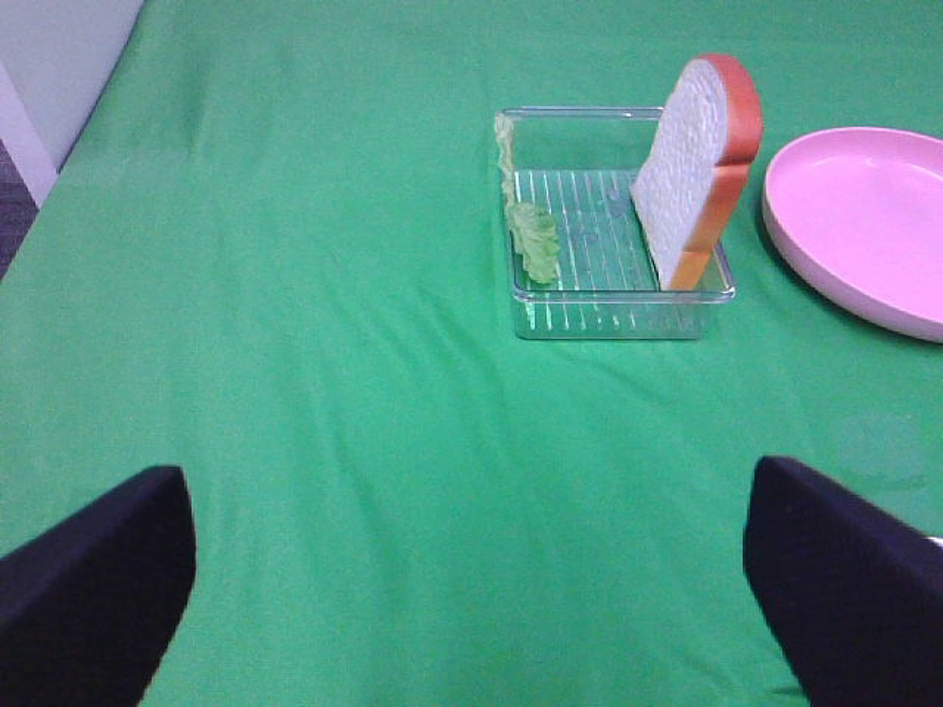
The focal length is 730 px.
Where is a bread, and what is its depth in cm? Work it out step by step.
Position in the image: (693, 176)
Edges: (655, 264), (739, 63)
Apparent size = √((739 − 655)² + (264 − 63)²) = 218 px
Physical size ≈ 13.5 cm
Depth = focal length × physical size ÷ apparent size = 730 × 13.5 ÷ 218 = 45.2 cm
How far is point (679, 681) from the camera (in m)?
0.340
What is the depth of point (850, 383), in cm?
45.3
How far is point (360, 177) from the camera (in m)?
0.564
